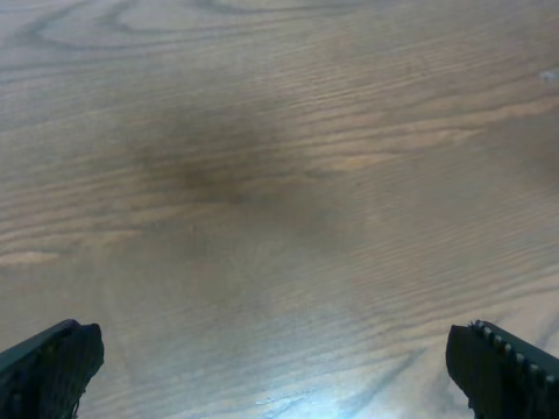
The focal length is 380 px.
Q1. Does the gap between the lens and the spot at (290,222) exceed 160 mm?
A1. yes

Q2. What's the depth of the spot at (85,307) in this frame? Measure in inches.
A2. 12.9 in from the camera.

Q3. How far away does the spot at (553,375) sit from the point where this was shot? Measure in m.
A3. Looks like 0.068 m.

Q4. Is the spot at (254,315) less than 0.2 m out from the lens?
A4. no

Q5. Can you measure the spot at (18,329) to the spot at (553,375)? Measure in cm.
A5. Best guess: 37.9 cm.

